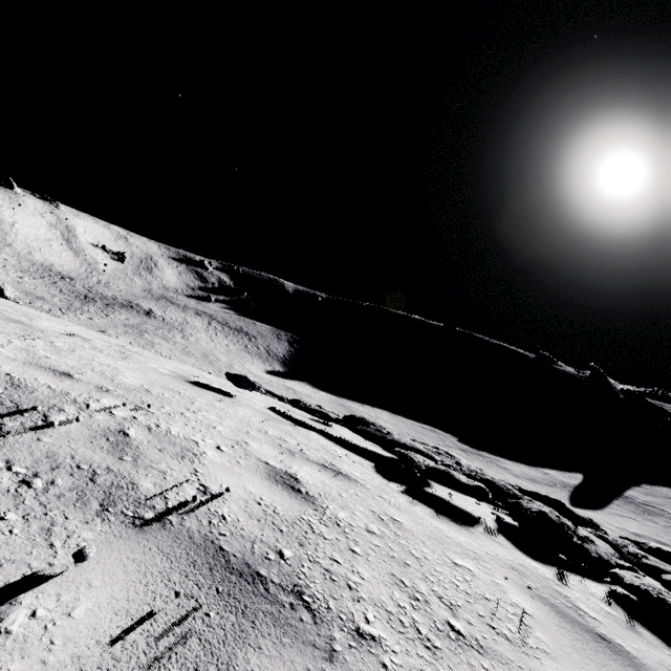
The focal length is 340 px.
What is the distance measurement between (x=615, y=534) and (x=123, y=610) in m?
42.5

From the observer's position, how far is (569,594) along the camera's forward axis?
285cm

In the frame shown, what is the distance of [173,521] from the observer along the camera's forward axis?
5.53 ft

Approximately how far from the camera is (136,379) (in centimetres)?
425

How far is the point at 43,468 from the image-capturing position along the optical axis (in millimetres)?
1693

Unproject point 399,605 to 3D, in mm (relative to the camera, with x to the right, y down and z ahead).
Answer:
(334, 1399, 1738)

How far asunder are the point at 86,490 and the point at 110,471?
0.22 metres

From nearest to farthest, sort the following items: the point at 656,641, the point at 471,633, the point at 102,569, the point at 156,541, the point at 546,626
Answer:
the point at 102,569
the point at 156,541
the point at 471,633
the point at 546,626
the point at 656,641

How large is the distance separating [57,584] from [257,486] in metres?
1.27

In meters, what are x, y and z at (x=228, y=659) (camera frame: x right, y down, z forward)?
(-0.37, 1.11, 1.14)

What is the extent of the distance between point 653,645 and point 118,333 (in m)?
52.2

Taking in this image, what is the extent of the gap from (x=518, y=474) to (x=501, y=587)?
166 ft

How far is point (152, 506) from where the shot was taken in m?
1.73

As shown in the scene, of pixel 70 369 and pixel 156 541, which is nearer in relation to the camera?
pixel 156 541

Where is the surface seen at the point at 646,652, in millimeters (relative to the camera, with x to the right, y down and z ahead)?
(2220, 2265, 2396)

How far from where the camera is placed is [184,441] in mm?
2568

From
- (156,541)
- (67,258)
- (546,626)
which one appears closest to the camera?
(156,541)

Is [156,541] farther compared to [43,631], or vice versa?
[156,541]

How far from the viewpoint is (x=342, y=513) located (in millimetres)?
2521

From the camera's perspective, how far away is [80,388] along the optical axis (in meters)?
2.82

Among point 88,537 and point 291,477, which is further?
point 291,477

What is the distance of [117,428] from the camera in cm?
237

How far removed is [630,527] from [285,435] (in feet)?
149
